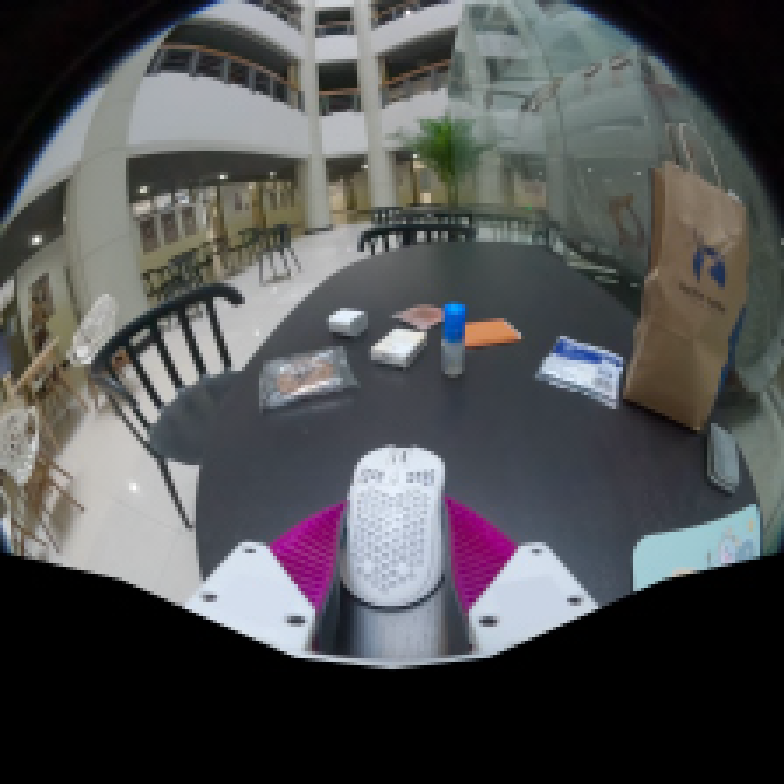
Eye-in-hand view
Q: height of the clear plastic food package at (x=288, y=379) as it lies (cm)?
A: about 1.5 cm
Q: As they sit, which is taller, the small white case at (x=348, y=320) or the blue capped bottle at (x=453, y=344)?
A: the blue capped bottle
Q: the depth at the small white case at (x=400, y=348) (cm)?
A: about 37.4 cm
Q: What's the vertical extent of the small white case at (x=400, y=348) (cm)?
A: about 1.9 cm
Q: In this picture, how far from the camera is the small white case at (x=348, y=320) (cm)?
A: about 43.6 cm
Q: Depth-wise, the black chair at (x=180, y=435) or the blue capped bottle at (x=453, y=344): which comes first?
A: the blue capped bottle
